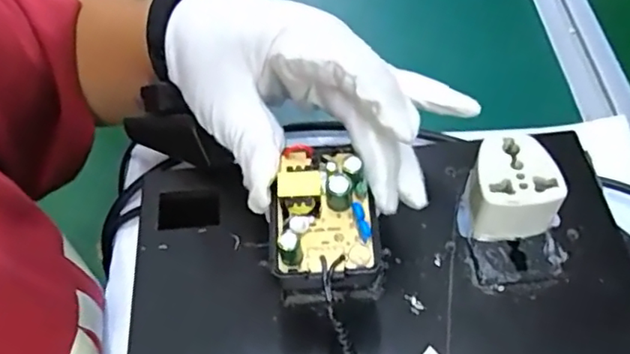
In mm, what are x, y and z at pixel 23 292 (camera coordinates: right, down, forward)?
(-124, 49, 252)

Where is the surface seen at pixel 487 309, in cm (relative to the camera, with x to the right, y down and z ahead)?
(7.6, 5.8, 26.0)

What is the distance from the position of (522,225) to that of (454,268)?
0.04m

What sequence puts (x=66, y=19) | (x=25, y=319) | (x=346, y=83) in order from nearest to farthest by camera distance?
(x=346, y=83)
(x=25, y=319)
(x=66, y=19)

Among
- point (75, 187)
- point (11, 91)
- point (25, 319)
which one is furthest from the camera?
point (75, 187)

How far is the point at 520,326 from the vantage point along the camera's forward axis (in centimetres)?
25.6

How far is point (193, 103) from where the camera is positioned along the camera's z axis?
10.58 inches

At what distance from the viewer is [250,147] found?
23.6cm

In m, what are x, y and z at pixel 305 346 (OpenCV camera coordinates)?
(-0.004, 0.077, 0.268)

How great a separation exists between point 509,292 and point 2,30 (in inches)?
10.87

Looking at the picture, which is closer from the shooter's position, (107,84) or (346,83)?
(346,83)

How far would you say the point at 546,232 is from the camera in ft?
0.90

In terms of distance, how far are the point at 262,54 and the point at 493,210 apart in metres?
0.12

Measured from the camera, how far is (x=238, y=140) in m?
0.24

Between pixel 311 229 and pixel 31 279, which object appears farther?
pixel 31 279

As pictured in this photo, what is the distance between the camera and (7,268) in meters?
0.25

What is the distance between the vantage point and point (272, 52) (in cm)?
23.1

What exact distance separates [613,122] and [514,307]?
0.18 m

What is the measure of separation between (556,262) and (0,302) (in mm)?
237

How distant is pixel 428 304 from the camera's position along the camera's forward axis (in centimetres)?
26.1

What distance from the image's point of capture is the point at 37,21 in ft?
1.11

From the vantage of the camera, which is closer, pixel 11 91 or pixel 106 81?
pixel 11 91

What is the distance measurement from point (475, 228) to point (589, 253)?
0.174 ft
